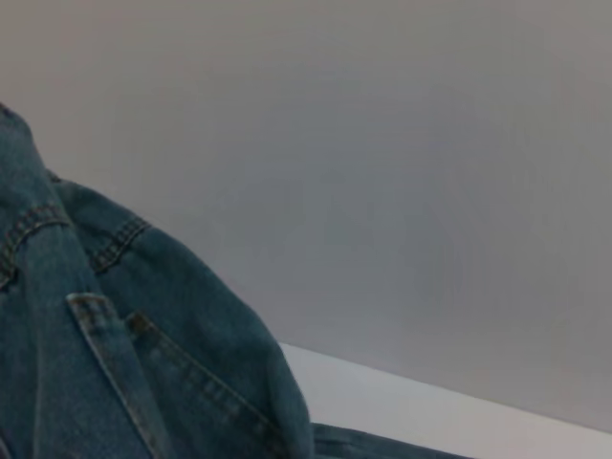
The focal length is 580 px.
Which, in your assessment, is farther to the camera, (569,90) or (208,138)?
(208,138)

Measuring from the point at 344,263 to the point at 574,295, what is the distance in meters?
0.147

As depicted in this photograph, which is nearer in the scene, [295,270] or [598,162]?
[598,162]

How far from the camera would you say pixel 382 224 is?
38.5 centimetres

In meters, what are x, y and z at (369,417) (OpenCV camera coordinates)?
(0.036, 0.119, 0.370)

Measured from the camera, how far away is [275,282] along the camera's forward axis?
0.436 m

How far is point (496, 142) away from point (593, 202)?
63 millimetres

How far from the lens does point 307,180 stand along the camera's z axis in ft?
1.290

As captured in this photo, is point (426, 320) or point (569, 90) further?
point (426, 320)

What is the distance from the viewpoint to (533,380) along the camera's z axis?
1.260ft

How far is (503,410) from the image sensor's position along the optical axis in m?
0.387

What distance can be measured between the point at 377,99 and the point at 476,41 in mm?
65

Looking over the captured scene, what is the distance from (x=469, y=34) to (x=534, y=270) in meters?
0.145

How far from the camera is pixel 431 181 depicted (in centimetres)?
36.1

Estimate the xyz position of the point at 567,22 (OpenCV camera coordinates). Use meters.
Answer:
(0.132, -0.108, 0.303)

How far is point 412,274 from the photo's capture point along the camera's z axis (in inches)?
15.36

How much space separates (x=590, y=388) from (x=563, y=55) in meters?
0.207

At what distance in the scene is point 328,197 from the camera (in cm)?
39.3

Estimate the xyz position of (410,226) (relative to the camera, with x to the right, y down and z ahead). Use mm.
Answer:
(64, -3, 378)

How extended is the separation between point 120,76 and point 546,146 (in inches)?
11.50

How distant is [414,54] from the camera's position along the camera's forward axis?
0.337 meters
